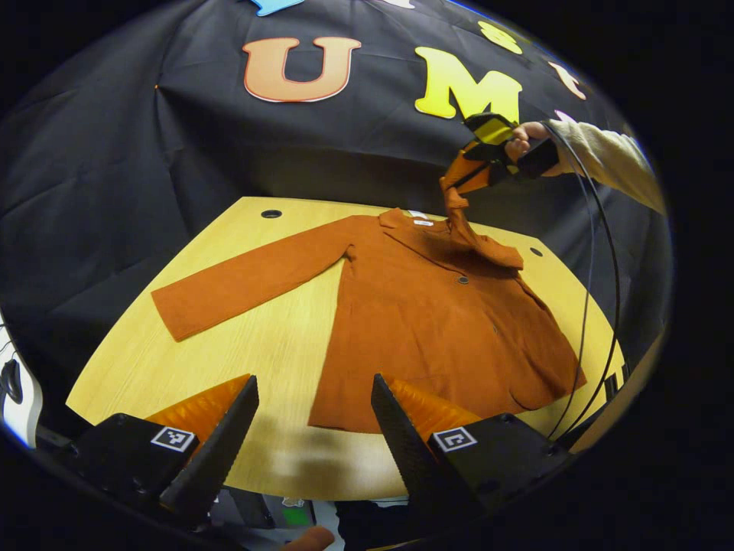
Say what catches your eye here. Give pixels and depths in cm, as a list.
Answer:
- table (261, 344): 26.3 cm

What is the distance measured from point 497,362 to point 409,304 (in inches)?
6.73

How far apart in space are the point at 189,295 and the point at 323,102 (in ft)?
1.909

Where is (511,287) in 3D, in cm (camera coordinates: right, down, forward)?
(31.4, 2.6, 45.9)

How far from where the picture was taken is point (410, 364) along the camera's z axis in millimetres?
278

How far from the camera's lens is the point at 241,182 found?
0.601 metres

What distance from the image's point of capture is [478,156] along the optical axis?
0.322m

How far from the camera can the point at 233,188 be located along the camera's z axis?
0.609 meters

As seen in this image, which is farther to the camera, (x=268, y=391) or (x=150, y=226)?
(x=150, y=226)

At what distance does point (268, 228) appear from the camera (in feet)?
1.668

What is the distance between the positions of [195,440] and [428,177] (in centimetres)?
72.4

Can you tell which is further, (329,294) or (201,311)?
(329,294)

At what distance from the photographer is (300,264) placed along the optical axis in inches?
16.07

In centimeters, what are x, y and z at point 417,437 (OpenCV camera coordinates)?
(2.5, 7.4, 7.8)

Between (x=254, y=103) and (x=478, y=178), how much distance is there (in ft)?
1.860

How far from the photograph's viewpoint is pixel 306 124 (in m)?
0.496

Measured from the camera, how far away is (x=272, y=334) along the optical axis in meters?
0.280

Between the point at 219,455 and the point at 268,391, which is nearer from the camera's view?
the point at 219,455
